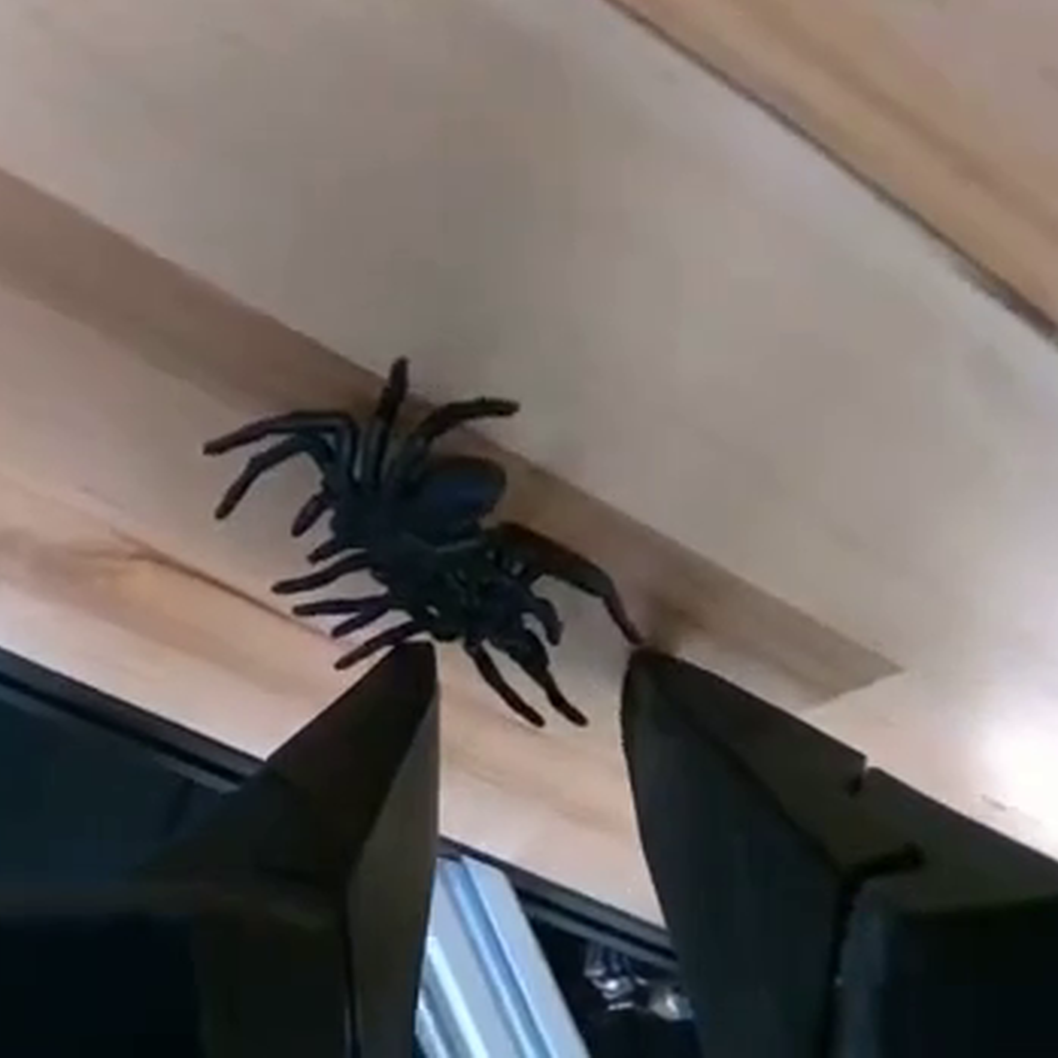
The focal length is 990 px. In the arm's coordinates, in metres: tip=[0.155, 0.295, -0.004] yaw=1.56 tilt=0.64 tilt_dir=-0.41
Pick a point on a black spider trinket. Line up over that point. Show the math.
Black spider trinket: pixel (435, 553)
Going straight down, the gripper lands at: (555, 666)
Offset right in the picture ≈ -0.013 m
Offset up in the picture ≈ 0.019 m
Picture right, in the arm's axes = (cos(yaw), sin(yaw)) = (cos(1.56), sin(1.56)) = (0.011, 1.000)
Picture up, in the arm's axes = (-sin(yaw), cos(yaw)) = (-1.000, 0.011)
Move = offset right × picture right + offset up × picture up = -0.013 × (0.011, 1.000) + 0.019 × (-1.000, 0.011) = (-0.019, -0.013) m
Target = tip + move = (0.155, 0.295) + (-0.019, -0.013) = (0.136, 0.282) m
Length of the move = √((-0.019)² + (-0.013)²) = 0.023 m
Lined up before the move (within 0.02 m)? 0.023 ≥ 0.02, so no
